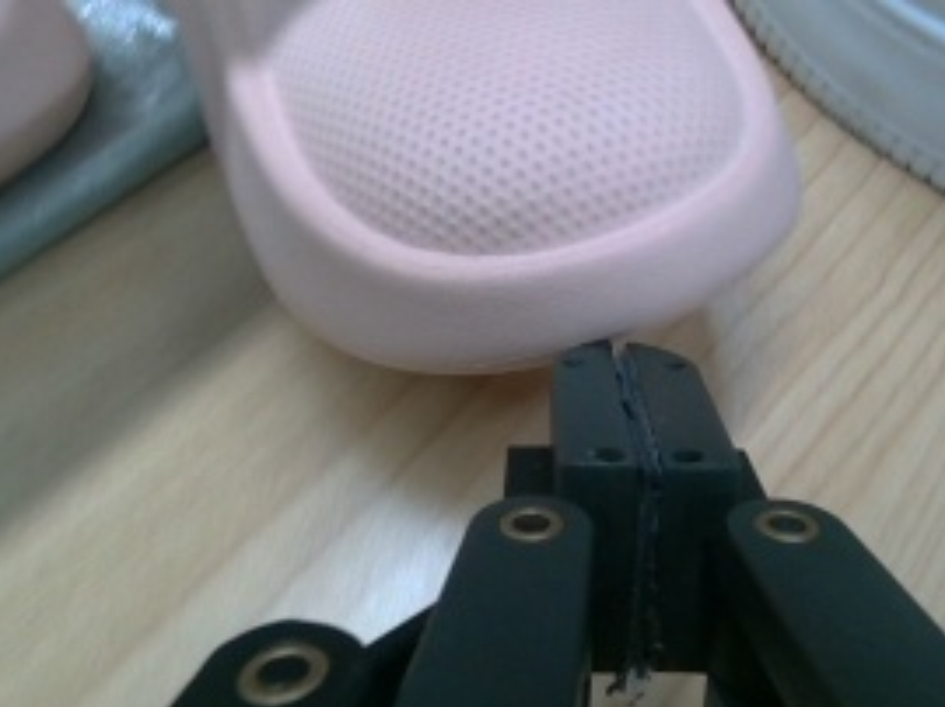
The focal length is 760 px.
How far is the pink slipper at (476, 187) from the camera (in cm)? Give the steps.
Physical span ≈ 7.8 cm
Endpoints: (229, 187), (796, 187)
Apparent span = 796 - 229 = 567 px
Distance from the camera = focal length × physical span / apparent span = 760 × 7.8 / 567 = 10.5 cm
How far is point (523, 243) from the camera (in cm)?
9.7
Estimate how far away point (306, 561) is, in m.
0.12
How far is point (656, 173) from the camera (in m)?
0.09
